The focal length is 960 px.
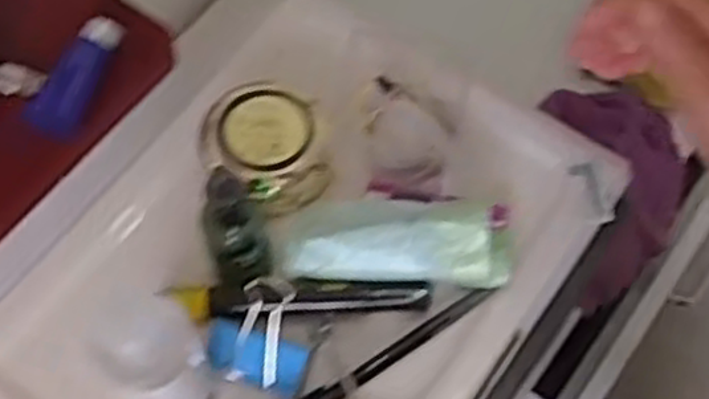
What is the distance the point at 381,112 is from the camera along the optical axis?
0.536m

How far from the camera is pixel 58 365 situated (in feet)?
1.605

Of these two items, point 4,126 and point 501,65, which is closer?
point 4,126

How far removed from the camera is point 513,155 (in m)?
0.535

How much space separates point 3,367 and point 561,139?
319 millimetres

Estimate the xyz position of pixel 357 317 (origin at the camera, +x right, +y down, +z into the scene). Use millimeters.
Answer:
(1, 60, 492)

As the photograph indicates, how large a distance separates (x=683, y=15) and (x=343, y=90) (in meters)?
0.189

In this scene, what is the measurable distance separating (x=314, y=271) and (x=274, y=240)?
25 millimetres

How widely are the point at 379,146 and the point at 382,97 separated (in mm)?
28

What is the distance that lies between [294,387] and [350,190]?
11.5 centimetres

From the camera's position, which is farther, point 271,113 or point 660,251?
point 660,251

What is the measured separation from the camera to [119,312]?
38.2cm

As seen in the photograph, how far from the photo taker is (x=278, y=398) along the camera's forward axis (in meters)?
0.468

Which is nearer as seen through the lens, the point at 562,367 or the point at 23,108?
the point at 23,108

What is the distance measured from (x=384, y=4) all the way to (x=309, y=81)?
1.523 feet

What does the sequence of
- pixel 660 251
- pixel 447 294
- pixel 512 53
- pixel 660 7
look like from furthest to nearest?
1. pixel 512 53
2. pixel 660 251
3. pixel 447 294
4. pixel 660 7

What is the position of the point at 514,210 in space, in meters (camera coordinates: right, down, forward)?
(0.086, 0.006, 0.515)

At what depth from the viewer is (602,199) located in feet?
1.721

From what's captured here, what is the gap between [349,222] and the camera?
49.4cm

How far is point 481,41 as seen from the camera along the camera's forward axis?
1018 millimetres

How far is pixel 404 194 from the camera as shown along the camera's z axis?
0.522 m

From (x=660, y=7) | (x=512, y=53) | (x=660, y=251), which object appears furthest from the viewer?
(x=512, y=53)

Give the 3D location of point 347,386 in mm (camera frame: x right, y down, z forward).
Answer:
(-3, 92, 470)
